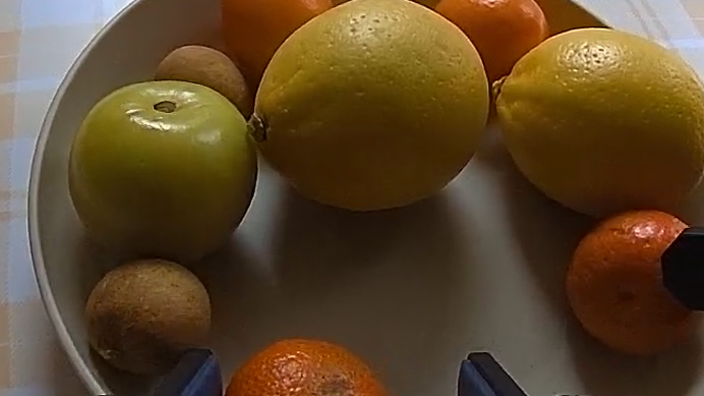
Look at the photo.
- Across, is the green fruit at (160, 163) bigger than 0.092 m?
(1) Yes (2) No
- (2) No
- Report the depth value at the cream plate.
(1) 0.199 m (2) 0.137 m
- (1) 0.199 m
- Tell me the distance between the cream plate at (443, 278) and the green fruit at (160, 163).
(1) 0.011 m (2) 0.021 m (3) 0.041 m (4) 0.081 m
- (4) 0.081 m
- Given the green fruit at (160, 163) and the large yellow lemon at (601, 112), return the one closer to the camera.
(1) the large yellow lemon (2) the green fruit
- (2) the green fruit
